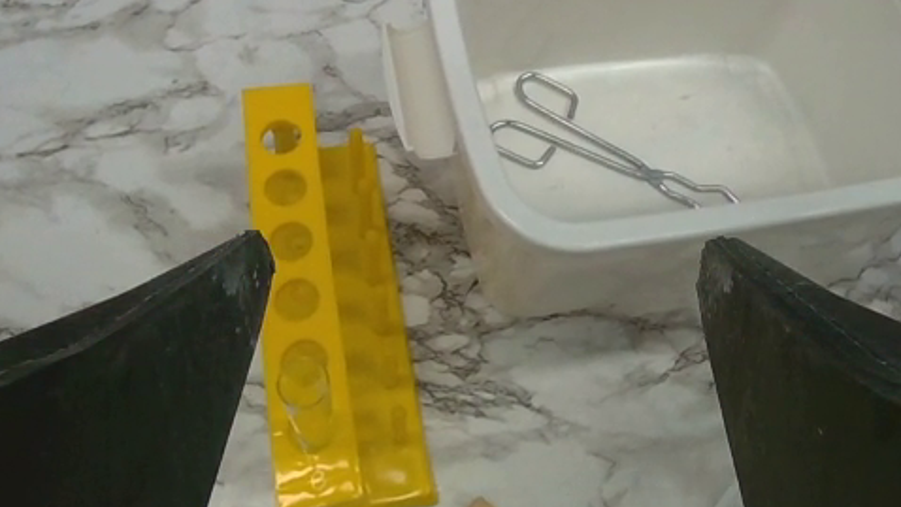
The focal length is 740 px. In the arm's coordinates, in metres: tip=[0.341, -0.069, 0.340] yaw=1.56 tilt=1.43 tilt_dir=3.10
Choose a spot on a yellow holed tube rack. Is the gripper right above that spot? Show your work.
Yellow holed tube rack: at (347, 432)
Going straight down, the gripper lands at: (413, 484)
Offset right in the image ≈ -0.035 m
Offset up in the image ≈ 0.011 m
Image right, in the arm's axes = (cos(yaw), sin(yaw)) = (cos(1.56), sin(1.56)) = (0.011, 1.000)
Image up, in the arm's axes = (-sin(yaw), cos(yaw)) = (-1.000, 0.011)
Move = offset right × image right + offset up × image up = -0.035 × (0.011, 1.000) + 0.011 × (-1.000, 0.011) = (-0.011, -0.035) m
Goal = tip + move = (0.341, -0.069) + (-0.011, -0.035) = (0.330, -0.104) m
Length of the move = √((-0.011)² + (-0.035)²) = 0.037 m
Lined up (within 0.02 m)? 0.037 ≥ 0.02, so no
